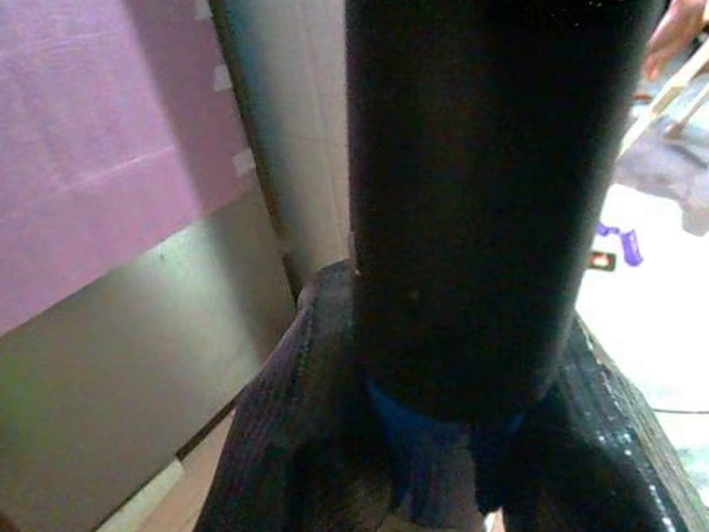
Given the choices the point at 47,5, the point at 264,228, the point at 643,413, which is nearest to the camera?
the point at 643,413

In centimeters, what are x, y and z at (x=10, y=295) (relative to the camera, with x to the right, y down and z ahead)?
(-39.2, 3.4, 62.5)

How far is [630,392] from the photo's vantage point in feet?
0.211

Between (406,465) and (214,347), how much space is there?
0.899 metres

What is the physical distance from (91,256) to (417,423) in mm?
712

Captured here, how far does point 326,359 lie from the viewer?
6.5cm

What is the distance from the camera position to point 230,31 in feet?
2.747

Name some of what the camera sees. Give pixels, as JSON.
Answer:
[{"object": "broom handle", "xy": [492, 167]}]

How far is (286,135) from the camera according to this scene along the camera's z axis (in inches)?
36.98

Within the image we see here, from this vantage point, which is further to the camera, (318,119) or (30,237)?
(318,119)

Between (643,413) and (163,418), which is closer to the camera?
(643,413)

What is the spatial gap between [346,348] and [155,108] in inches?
28.39

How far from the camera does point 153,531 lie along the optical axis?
90.9 cm

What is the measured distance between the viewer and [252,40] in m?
0.863

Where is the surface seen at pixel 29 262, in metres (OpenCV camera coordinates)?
(-0.375, -0.005, 0.630)

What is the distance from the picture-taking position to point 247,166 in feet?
2.829

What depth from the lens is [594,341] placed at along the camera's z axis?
0.069 meters

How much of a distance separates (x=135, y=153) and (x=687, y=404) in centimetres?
99.5
